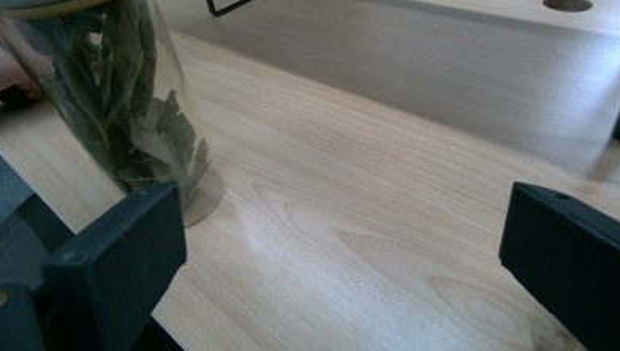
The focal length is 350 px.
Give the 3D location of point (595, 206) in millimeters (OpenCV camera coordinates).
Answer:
(173, 19, 206)

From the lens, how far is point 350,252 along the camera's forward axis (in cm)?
19.9

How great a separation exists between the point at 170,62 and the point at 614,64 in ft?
1.22

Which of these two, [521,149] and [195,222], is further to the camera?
[521,149]

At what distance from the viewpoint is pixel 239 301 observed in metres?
0.18

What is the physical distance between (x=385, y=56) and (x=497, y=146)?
157 millimetres

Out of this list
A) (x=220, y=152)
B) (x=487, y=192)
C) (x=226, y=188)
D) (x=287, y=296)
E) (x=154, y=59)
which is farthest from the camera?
(x=220, y=152)

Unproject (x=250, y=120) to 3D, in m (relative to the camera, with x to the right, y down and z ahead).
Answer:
(-0.051, -0.047, 0.296)

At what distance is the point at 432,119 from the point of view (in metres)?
0.28

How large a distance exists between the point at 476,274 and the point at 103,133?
203mm

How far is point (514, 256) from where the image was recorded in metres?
0.08

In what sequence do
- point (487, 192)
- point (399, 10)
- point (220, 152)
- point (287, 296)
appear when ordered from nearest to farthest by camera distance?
1. point (287, 296)
2. point (487, 192)
3. point (220, 152)
4. point (399, 10)

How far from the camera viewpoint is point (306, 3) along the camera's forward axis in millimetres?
470

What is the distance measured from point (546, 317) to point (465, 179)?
9.3cm

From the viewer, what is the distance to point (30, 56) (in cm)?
14.0

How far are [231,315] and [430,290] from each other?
0.345ft

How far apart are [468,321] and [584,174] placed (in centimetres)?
13.7

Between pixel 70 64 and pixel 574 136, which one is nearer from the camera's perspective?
pixel 70 64

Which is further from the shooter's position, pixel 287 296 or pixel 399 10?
pixel 399 10

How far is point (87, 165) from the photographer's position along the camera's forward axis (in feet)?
0.90

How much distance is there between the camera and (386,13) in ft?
1.39

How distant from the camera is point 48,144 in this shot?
0.30m

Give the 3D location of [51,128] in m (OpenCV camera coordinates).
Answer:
(-0.239, -0.043, 0.316)
